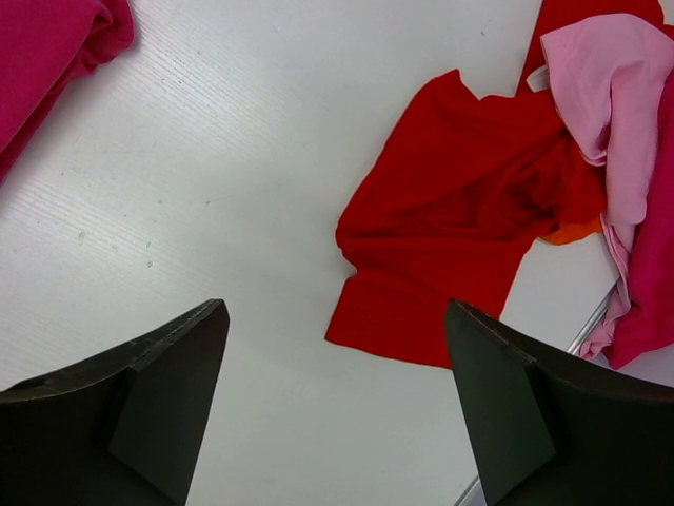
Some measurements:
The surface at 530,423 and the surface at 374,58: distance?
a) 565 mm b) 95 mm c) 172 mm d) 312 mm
d
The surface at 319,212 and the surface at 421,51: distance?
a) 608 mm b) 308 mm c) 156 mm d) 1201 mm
c
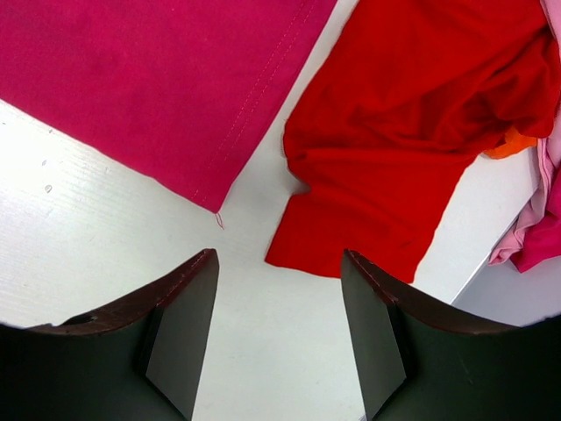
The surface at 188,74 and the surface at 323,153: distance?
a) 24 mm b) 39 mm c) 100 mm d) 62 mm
c
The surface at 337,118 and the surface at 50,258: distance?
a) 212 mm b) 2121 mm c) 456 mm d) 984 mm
a
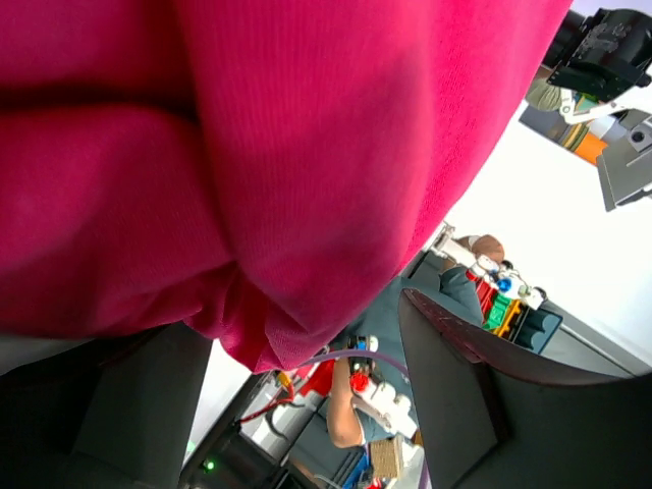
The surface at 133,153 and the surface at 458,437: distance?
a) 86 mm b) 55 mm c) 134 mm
a
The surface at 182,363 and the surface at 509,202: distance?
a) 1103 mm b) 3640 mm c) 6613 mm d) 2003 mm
d
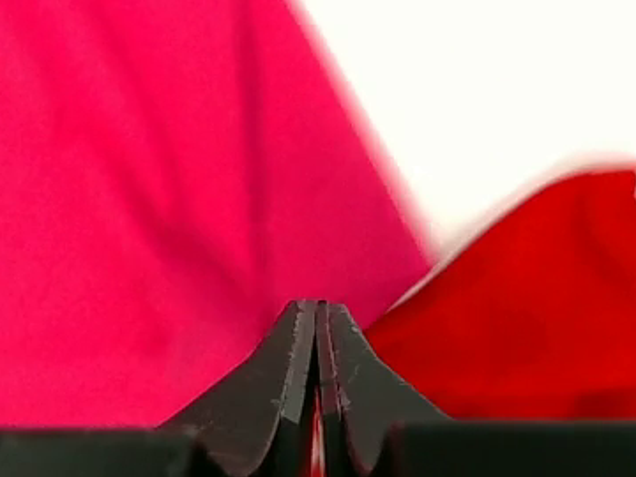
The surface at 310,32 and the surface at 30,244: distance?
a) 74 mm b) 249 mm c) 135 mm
c
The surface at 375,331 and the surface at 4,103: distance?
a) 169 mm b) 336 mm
a
